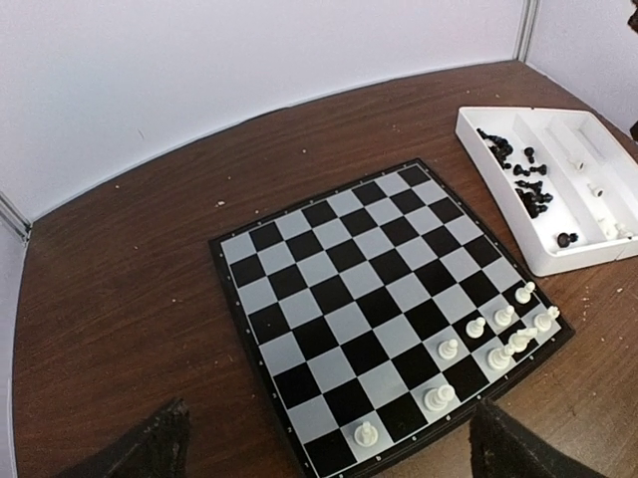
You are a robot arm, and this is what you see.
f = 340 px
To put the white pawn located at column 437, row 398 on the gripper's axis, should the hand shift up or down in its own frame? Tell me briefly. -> Move the gripper down.
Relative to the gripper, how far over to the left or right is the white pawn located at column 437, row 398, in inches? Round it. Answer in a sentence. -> The arm's lateral step to align the jaws with the white pawn located at column 437, row 398 is 3 in to the right.
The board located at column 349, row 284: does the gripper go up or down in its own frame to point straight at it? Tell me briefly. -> The gripper should go down.
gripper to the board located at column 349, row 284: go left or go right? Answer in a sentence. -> The board located at column 349, row 284 lies to the gripper's right.
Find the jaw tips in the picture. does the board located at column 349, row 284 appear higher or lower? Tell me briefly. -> The board located at column 349, row 284 is higher in the picture.
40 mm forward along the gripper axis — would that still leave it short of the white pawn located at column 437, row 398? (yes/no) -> yes
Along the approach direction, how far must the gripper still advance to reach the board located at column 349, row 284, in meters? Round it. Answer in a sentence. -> To be level with the board located at column 349, row 284, the gripper must still advance 0.21 m.
